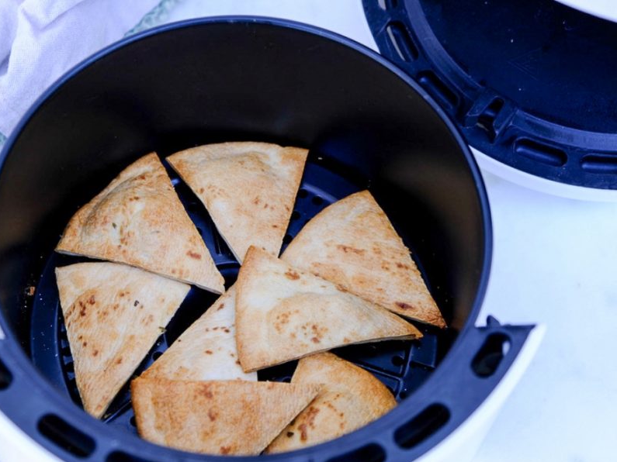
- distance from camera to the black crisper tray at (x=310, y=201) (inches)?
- About 23.7 inches from the camera.
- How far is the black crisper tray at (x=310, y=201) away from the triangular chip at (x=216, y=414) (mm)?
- I get 138 millimeters.
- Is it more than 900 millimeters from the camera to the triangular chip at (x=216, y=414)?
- no
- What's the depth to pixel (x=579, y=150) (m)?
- Close to 0.566 meters.
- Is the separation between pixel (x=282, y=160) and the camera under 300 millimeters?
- no
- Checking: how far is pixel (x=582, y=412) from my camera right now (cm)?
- Close to 57.6 centimeters.
